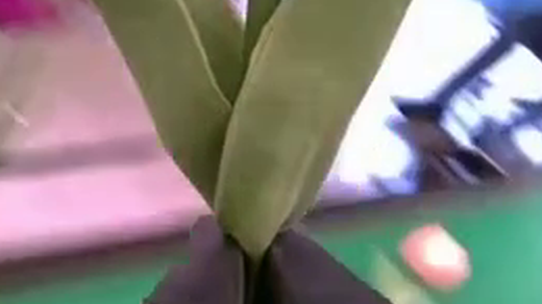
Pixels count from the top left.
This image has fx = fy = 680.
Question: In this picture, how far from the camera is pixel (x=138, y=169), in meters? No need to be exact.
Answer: 2.15 m

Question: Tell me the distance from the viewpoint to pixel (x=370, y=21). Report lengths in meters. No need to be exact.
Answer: 0.10 m

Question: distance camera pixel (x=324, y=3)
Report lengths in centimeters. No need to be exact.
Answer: 10 cm

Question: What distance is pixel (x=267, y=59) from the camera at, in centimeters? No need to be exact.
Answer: 10 cm

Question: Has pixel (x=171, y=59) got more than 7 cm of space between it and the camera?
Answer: yes

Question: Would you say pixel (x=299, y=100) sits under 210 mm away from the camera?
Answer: yes

